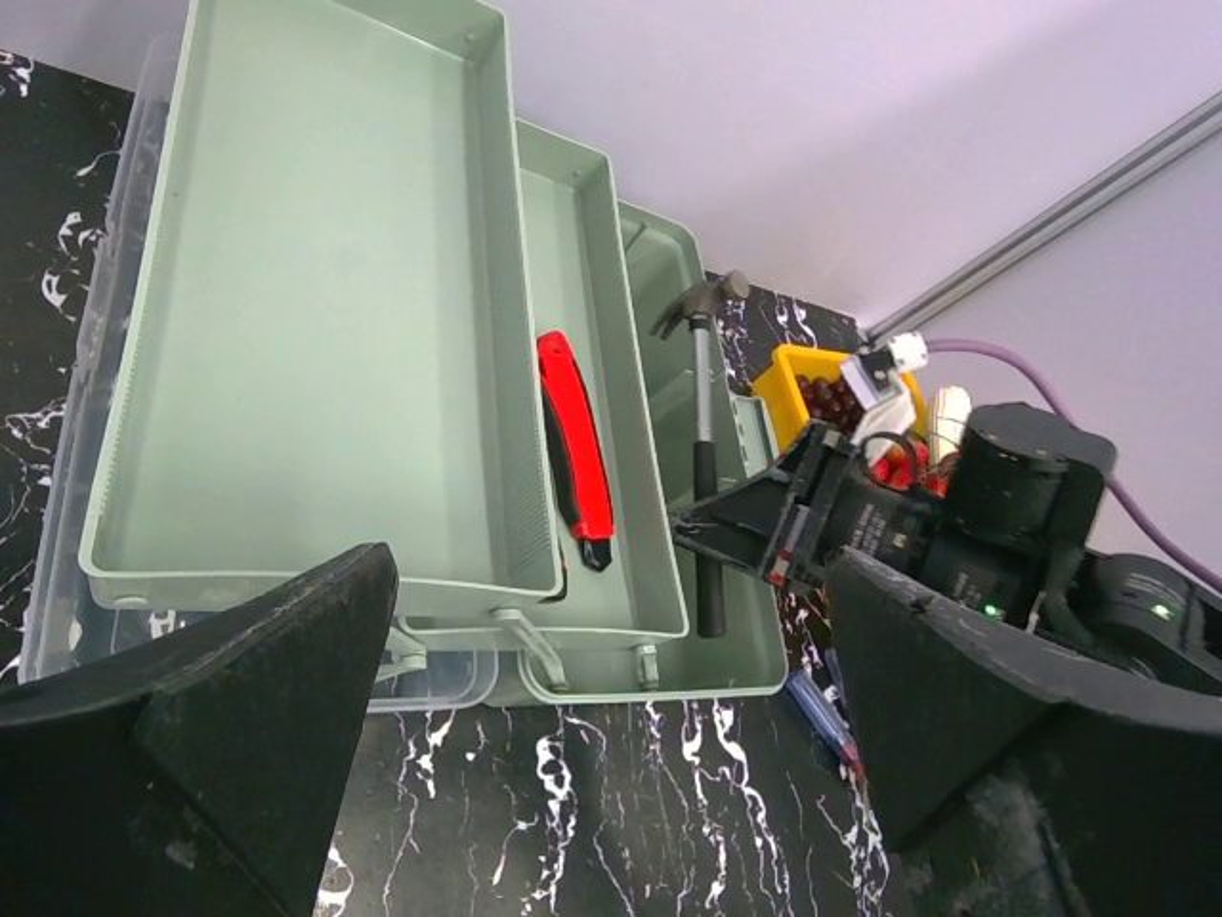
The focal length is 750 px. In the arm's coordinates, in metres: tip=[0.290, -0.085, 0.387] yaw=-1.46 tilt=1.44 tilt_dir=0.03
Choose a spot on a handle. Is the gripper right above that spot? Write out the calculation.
Handle: pixel (711, 602)
Spot straight below the gripper: (344, 726)
Gap right in the picture ~ 0.236 m
Gap up in the picture ~ 0.120 m
Picture right, in the arm's axes = (cos(yaw), sin(yaw)) = (cos(-1.46), sin(-1.46)) = (0.111, -0.994)
Picture up, in the arm's axes = (-sin(yaw), cos(yaw)) = (0.994, 0.111)
Move = gap right * picture right + gap up * picture up = 0.236 * (0.111, -0.994) + 0.120 * (0.994, 0.111) = (0.145, -0.221) m
New position = tip + move = (0.290, -0.085) + (0.145, -0.221) = (0.435, -0.306) m
Distance to move = sqrt(0.145**2 + (-0.221)**2) = 0.264 m
Lined up (within 0.02 m)? 0.264 >= 0.02, so no
